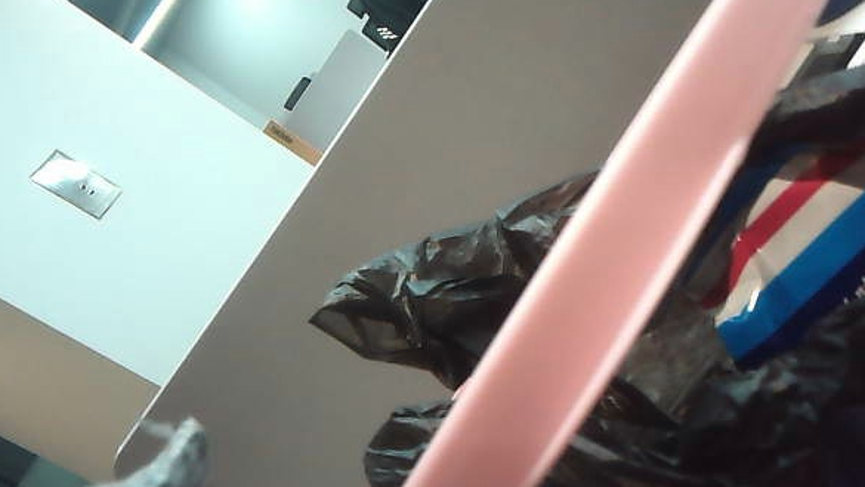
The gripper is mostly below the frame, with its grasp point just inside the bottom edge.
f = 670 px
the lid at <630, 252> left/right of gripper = right
